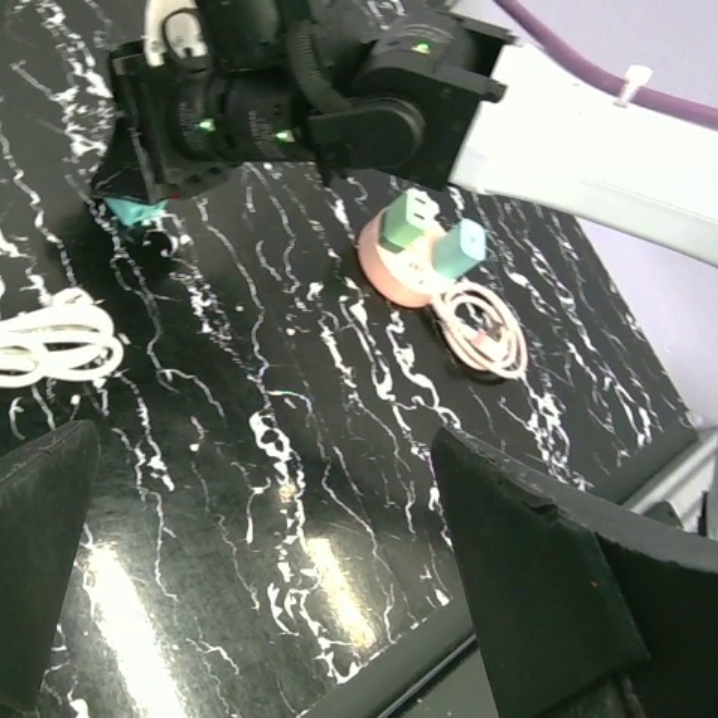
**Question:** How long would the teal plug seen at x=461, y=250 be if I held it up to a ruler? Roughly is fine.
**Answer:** Around 0.06 metres.

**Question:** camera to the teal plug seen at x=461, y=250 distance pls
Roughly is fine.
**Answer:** Around 0.54 metres.

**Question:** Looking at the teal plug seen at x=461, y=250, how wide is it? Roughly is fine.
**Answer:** Around 0.04 metres.

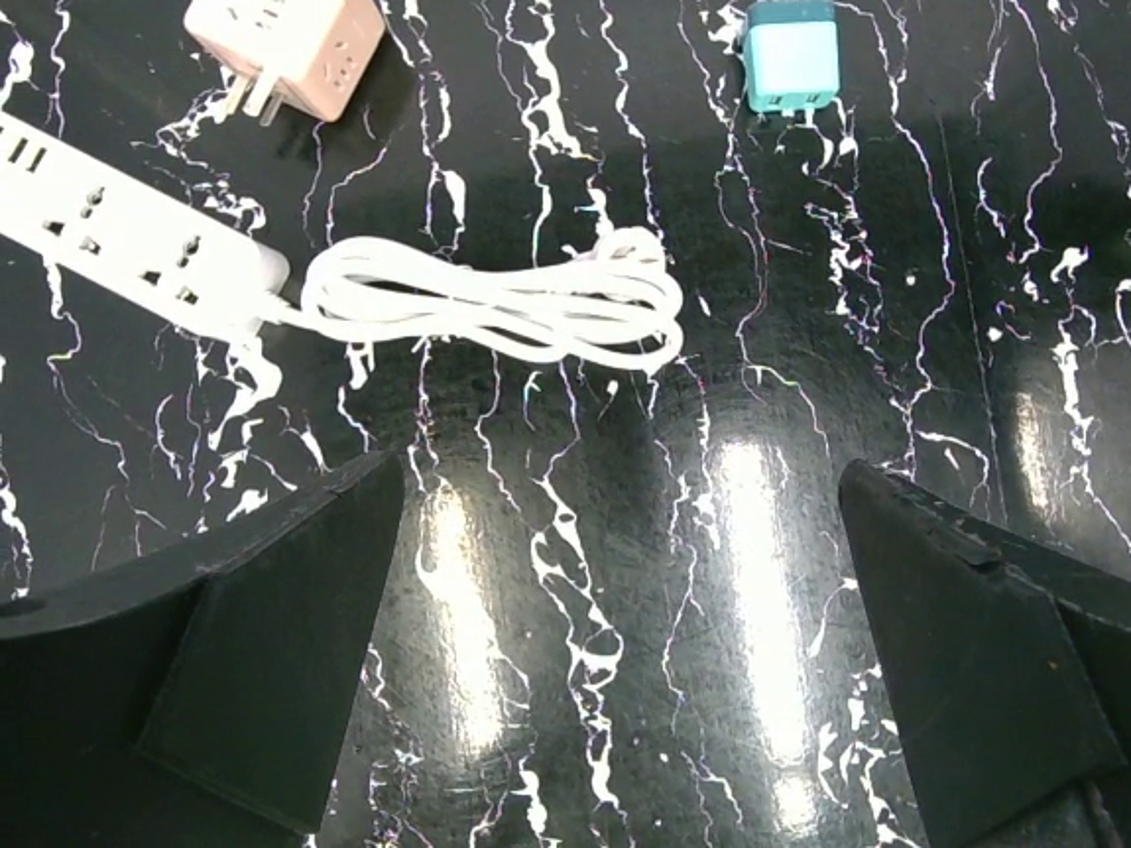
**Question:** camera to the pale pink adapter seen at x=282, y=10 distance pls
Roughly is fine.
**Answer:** Around 0.32 metres.

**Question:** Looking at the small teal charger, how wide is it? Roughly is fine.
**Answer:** Around 0.04 metres.

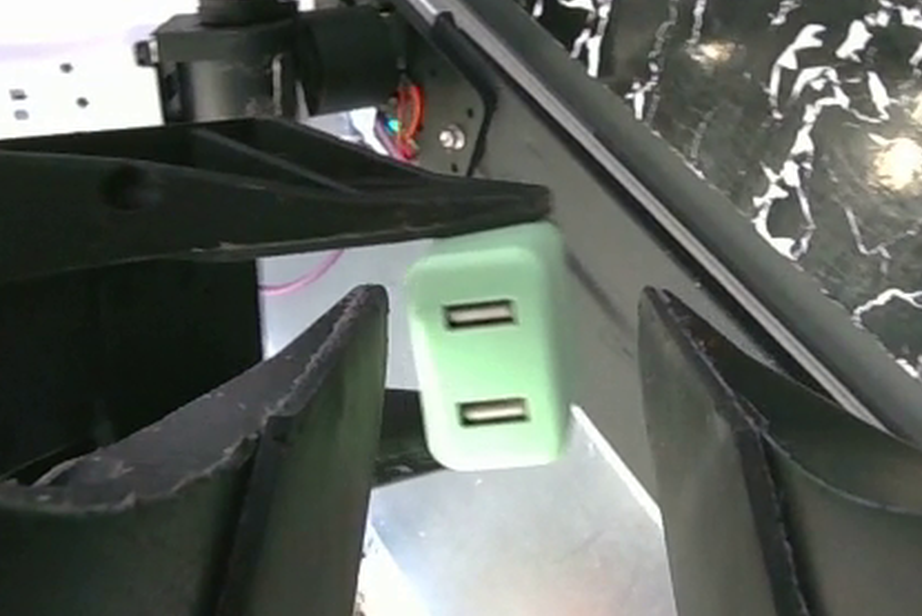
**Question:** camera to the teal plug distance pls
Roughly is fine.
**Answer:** Around 0.16 metres.

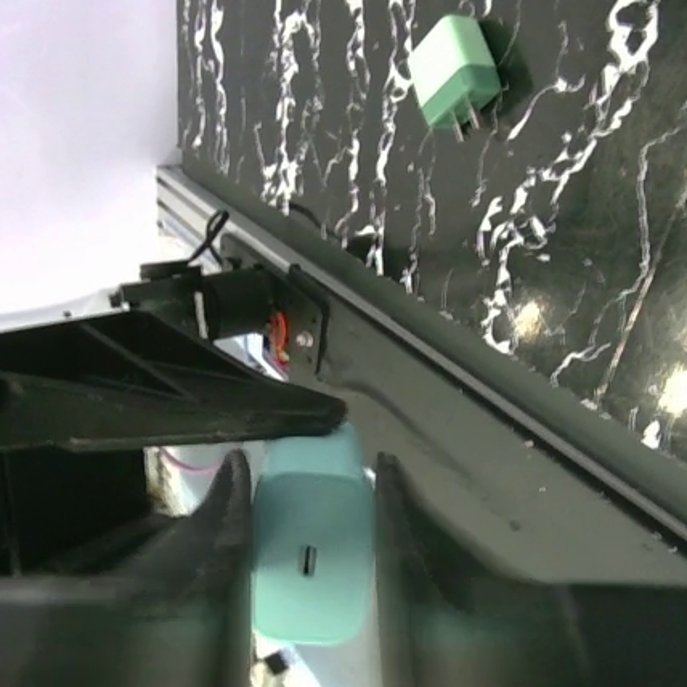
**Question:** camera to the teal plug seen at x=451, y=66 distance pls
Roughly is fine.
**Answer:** Around 0.33 metres.

